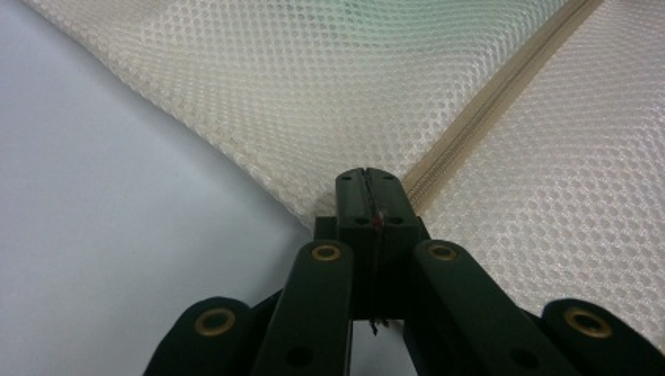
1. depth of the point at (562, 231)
Approximately 3.9 in.
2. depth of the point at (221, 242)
Approximately 4.4 in.
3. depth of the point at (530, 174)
Approximately 4.3 in.
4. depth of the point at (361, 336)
Approximately 3.7 in.
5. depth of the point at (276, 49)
Approximately 5.5 in.
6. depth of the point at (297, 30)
Approximately 5.7 in.
